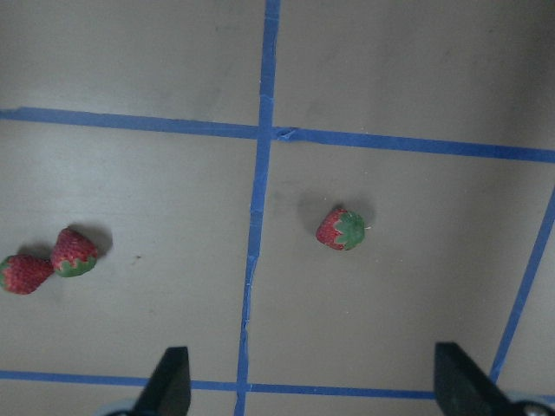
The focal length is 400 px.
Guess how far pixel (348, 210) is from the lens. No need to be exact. 0.32 m.
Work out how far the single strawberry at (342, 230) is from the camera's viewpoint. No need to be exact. 0.29 m.
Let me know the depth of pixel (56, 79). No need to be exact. 0.28 m.
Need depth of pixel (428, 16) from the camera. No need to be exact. 0.27 m.
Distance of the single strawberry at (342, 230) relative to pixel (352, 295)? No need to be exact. 0.08 m.
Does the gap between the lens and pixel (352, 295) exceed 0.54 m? No.
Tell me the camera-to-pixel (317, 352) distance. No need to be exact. 0.37 m.
